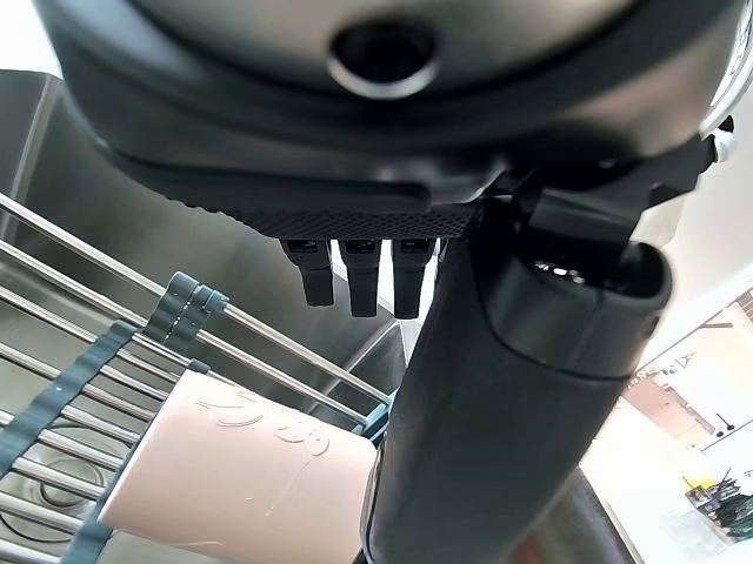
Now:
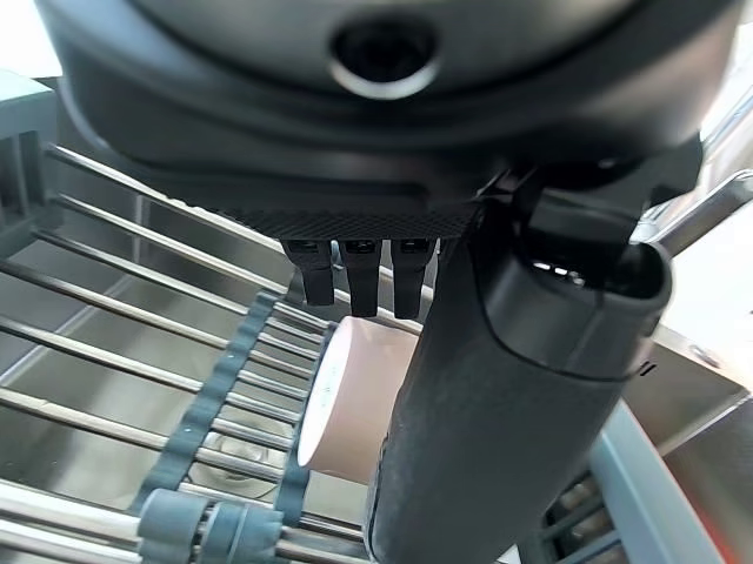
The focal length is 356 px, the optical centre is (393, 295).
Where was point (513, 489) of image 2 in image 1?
on the gripper
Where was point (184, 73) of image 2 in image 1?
on the gripper
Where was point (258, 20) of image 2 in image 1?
on the gripper
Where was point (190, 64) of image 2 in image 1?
on the gripper
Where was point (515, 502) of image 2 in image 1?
on the gripper
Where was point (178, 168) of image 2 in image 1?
on the gripper
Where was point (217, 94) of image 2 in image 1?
on the gripper
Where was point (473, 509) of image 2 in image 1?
on the gripper
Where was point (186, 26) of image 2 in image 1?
on the gripper
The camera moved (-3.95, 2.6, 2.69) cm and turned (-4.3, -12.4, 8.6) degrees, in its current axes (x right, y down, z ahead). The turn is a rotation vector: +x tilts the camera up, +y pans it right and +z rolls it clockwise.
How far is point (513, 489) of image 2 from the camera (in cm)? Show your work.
Same point in image 1: it moves with the camera, so can't triangulate
Depth ≈ 6.7 cm
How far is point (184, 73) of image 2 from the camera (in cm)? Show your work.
Same point in image 1: it moves with the camera, so can't triangulate
Depth ≈ 4.6 cm
